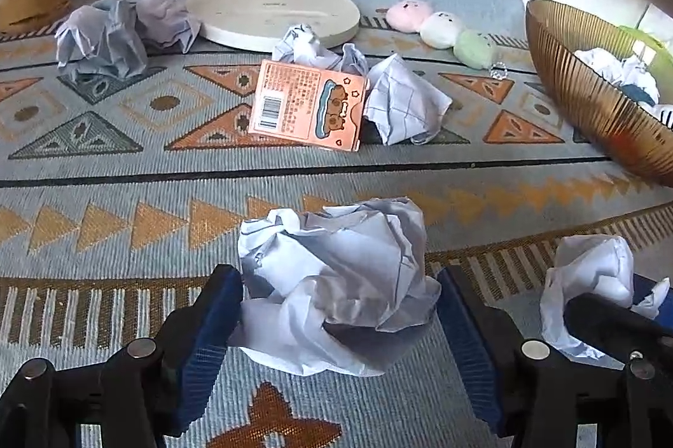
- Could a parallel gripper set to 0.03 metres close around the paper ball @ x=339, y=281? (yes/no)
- no
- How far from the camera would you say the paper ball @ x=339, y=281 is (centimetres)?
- That's 9.8 centimetres.
